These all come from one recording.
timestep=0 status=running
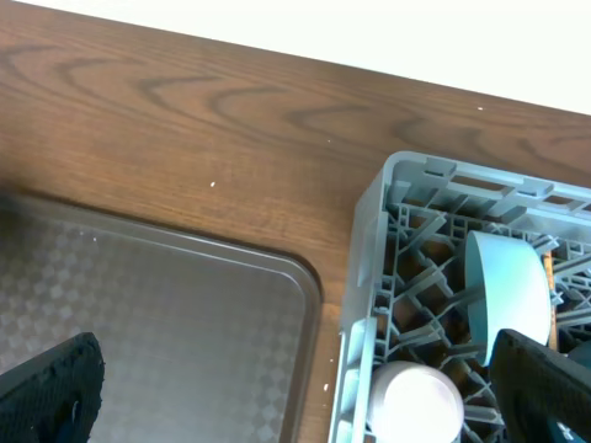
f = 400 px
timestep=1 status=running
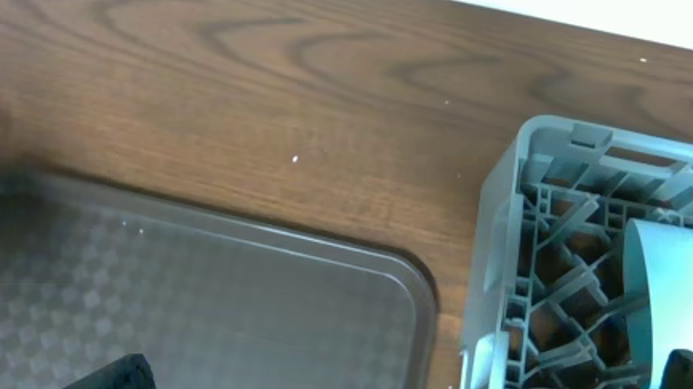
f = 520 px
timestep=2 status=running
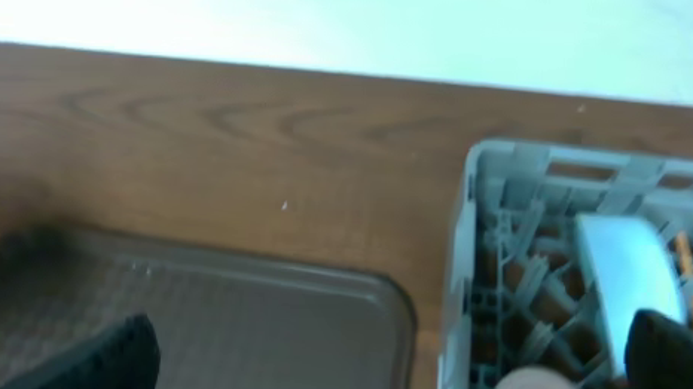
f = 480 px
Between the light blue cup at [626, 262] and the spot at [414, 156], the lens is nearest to the light blue cup at [626, 262].
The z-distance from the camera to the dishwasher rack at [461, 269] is 34.2 cm.
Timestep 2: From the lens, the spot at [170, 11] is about 61.5 cm away.
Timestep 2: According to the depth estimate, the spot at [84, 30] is 67.2 cm from the camera.
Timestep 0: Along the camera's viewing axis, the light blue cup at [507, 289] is 30.7 cm out.
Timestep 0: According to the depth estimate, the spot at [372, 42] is 50.9 cm from the camera.
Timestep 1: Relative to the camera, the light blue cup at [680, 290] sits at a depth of 28.5 cm.
